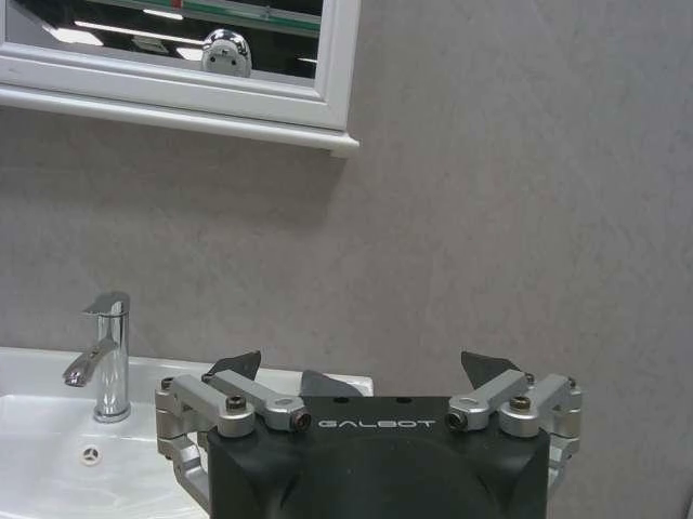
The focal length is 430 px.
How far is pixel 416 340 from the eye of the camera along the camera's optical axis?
2.256ft

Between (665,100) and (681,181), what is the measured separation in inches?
5.13

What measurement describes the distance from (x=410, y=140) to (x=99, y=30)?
0.448m

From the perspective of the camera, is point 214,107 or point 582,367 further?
point 582,367

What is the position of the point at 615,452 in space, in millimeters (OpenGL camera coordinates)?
(486, -337, -737)

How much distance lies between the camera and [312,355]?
2.241 ft

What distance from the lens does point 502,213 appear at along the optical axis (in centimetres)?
65.9

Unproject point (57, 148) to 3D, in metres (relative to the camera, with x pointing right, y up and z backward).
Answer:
(-0.421, 0.170, -0.617)

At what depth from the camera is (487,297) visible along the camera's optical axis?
2.234ft

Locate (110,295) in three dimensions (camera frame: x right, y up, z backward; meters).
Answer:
(-0.313, -0.044, -0.566)

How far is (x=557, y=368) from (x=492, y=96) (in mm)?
464

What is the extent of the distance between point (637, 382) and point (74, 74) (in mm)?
964

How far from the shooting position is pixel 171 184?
62.9 centimetres

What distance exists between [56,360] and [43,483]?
0.569 ft

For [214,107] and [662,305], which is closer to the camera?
[214,107]

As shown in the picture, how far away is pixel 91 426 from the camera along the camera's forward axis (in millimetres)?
584

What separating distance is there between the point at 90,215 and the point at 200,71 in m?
0.293

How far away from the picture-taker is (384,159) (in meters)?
0.637

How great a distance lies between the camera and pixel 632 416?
72.6cm

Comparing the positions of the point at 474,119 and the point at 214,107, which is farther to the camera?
the point at 474,119

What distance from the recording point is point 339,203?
64.5 centimetres
